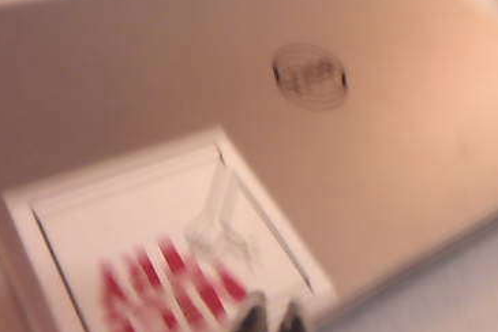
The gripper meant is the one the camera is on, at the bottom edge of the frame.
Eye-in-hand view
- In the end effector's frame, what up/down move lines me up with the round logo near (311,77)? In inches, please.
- 3.2 inches down
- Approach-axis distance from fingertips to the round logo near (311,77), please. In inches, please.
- about 8.9 inches
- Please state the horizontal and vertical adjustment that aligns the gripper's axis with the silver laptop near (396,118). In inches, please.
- 1.6 inches to the right, then 3.7 inches down
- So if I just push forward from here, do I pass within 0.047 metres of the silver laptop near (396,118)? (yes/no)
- no
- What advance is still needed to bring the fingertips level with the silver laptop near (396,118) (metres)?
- about 0.207 metres
